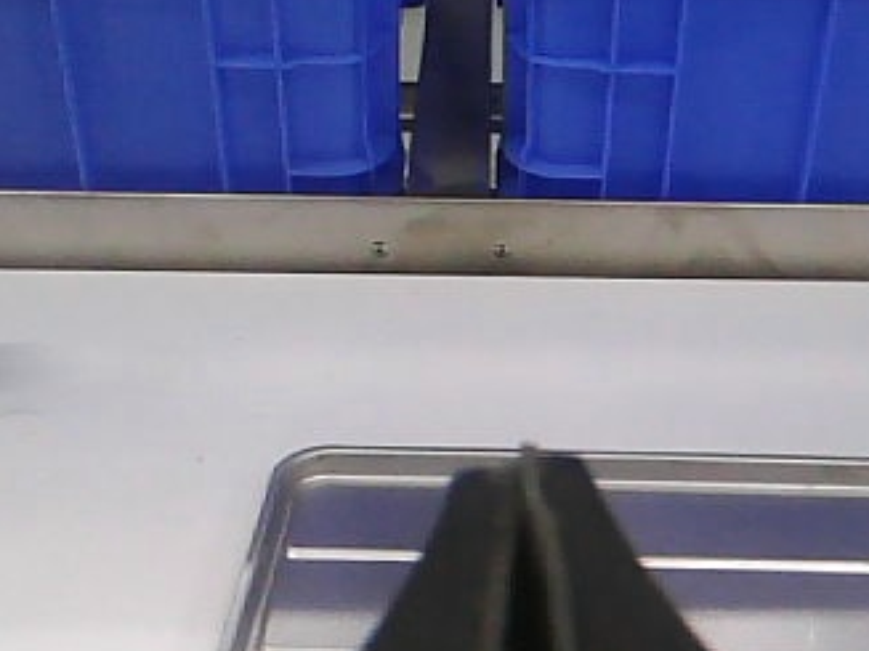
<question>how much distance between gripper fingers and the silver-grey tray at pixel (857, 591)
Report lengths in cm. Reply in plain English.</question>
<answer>roughly 32.2 centimetres</answer>
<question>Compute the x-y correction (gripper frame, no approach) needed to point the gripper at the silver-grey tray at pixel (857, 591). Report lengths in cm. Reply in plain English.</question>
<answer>It's 10.7 centimetres right and 18.4 centimetres down in the gripper's frame.</answer>
